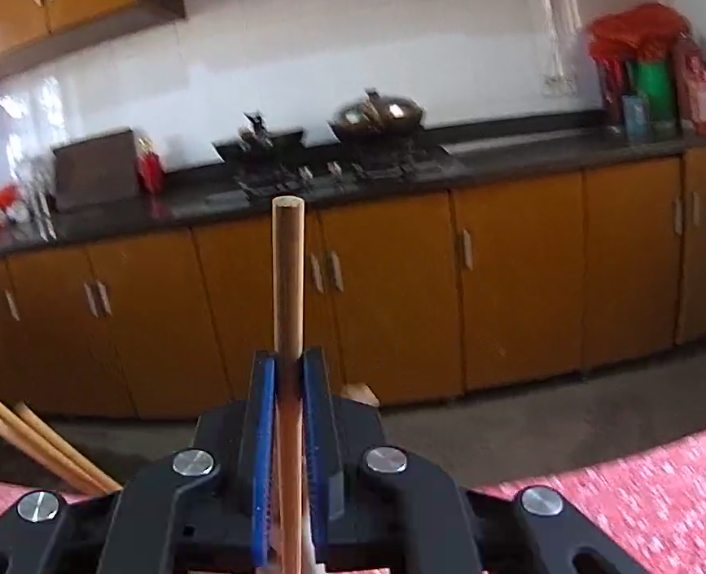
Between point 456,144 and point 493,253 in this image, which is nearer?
point 493,253

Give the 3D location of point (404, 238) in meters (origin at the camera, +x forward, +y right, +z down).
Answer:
(1.415, 0.146, -0.134)

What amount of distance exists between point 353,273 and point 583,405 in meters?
0.866

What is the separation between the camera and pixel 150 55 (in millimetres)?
1767

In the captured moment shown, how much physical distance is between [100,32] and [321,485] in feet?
6.664

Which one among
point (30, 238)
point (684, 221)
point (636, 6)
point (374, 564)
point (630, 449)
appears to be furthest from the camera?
point (636, 6)

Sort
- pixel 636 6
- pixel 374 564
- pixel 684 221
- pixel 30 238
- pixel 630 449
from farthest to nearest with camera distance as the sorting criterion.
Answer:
pixel 636 6 > pixel 30 238 > pixel 684 221 > pixel 630 449 > pixel 374 564

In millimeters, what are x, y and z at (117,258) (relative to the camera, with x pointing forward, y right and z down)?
(1450, -731, -80)

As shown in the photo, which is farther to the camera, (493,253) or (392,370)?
(392,370)

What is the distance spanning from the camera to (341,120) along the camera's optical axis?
1.534m

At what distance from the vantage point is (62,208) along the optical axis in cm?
189.1

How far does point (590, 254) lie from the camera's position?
1416mm

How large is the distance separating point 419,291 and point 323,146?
0.682 m

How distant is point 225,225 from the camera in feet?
4.623

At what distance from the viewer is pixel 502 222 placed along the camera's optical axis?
1391mm

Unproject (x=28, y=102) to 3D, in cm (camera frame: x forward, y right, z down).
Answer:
(184.2, -147.6, -82.7)

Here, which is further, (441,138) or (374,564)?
(441,138)

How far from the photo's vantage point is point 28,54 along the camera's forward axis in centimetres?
154.1

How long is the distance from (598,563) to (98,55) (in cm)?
226.8

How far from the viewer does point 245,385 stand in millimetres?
1595

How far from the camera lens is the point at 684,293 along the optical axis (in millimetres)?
1450

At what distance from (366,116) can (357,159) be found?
163 millimetres

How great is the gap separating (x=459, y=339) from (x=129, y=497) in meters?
1.505
